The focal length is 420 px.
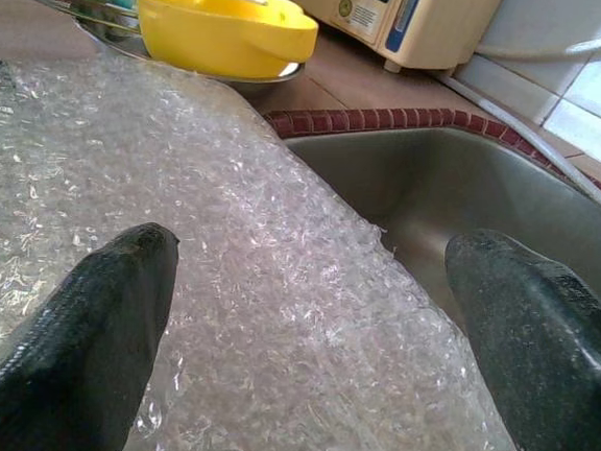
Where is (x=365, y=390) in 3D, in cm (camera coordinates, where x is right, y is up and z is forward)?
(1.8, -4.6, 11.7)

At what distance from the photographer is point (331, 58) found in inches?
18.22

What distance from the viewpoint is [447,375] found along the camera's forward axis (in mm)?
130

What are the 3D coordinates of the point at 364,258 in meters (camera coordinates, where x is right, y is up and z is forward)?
(0.025, -0.013, 0.164)

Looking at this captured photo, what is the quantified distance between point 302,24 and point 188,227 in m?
0.180

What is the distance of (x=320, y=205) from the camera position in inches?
7.18

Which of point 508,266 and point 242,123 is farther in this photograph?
point 242,123

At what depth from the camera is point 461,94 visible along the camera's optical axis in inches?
19.39

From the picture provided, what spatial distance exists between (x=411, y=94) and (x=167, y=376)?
0.412m

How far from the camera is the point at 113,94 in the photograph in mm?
210

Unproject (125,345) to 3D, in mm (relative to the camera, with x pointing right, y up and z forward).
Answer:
(-30, -20, 70)

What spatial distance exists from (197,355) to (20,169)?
0.344 ft

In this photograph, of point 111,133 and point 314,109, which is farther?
point 314,109

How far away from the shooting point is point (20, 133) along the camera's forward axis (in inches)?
6.69

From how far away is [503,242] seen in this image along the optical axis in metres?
0.085

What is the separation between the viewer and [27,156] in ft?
0.525

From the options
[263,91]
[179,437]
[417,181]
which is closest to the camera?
[179,437]

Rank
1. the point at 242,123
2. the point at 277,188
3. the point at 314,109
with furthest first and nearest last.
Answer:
the point at 314,109, the point at 242,123, the point at 277,188

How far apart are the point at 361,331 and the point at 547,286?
7.3 centimetres

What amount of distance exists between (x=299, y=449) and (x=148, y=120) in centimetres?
16.2

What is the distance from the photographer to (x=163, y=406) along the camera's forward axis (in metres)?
0.099

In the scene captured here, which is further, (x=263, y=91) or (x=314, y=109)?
(x=314, y=109)

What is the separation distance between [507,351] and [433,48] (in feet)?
1.442
